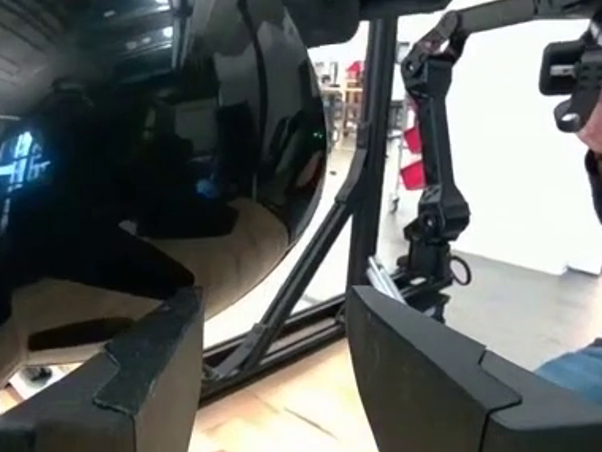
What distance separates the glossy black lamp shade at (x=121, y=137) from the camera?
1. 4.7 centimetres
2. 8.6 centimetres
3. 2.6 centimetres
2.

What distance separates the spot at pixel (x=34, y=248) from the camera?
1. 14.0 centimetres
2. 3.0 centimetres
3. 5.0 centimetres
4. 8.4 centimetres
4.

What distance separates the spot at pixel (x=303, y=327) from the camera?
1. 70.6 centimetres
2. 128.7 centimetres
1.

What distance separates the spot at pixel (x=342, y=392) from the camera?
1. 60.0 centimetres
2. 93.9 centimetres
1.

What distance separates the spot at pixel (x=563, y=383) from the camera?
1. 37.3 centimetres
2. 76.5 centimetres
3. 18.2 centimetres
2.

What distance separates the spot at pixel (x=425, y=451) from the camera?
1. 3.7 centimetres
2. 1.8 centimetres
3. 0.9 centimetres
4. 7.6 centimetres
4.

